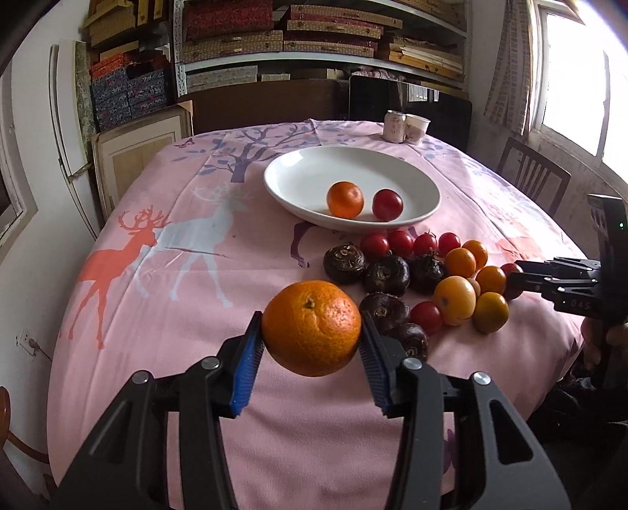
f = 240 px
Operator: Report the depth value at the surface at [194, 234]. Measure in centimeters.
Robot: 27.1 centimeters
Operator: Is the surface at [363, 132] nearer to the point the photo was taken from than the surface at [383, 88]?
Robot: yes
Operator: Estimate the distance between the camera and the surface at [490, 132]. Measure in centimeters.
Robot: 115.7 centimeters
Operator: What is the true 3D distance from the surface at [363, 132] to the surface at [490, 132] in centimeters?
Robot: 129.5 centimeters
